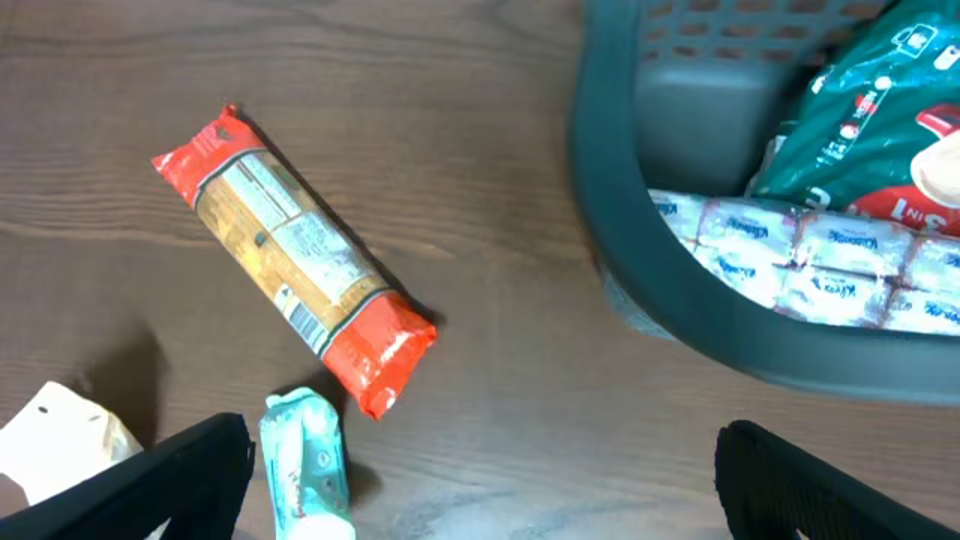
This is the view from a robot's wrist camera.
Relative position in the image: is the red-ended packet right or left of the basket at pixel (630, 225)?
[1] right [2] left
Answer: 2
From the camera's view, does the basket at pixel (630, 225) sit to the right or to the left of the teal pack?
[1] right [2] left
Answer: 1
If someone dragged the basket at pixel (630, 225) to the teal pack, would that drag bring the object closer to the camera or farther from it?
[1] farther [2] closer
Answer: 1
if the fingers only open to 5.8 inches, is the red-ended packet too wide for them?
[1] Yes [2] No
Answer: 2
